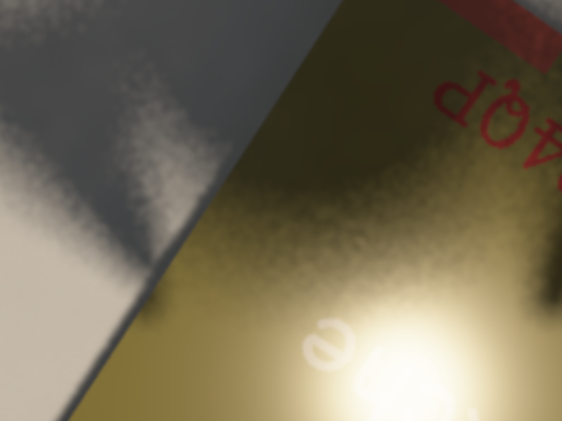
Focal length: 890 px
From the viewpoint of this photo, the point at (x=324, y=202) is 0.17 metres away.
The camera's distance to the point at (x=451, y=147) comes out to 0.17 metres.
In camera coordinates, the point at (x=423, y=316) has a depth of 0.18 metres.
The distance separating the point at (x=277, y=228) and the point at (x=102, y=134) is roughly 0.04 metres.
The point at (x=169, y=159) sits 0.19 metres from the camera.
